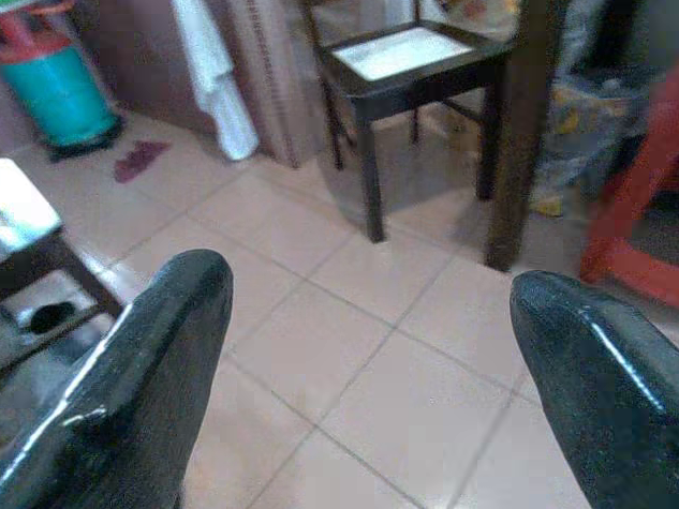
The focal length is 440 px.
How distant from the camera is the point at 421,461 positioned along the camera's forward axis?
0.797m

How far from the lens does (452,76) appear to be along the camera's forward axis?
0.940 meters

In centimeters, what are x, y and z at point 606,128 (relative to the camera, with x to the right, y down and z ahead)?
(59.4, -28.2, 95.7)

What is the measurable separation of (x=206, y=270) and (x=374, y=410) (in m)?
0.847

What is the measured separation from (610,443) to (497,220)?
0.946 metres

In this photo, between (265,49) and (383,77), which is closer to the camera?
(383,77)

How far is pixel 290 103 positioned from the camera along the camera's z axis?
4.454 ft

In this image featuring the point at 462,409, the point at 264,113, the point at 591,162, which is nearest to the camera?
the point at 462,409

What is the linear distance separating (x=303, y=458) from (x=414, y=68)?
0.845m

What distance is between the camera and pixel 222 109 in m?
1.429

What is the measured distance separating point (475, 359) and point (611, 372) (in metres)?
0.899

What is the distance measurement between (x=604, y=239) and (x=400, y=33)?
27.83 inches

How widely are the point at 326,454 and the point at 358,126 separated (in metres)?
0.673

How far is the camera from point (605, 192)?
3.294 ft

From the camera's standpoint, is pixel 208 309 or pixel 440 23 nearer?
pixel 208 309

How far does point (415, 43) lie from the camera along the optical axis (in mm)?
1063

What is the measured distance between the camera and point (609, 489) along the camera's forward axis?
6.8 cm

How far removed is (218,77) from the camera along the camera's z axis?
1.356 metres

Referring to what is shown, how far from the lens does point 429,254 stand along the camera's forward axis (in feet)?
3.704

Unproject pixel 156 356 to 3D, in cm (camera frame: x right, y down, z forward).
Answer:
(-2.7, 1.5, 6.4)

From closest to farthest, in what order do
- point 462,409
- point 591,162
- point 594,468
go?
1. point 594,468
2. point 462,409
3. point 591,162

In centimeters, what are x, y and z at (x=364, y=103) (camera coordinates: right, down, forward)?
(5.2, -31.5, 90.8)
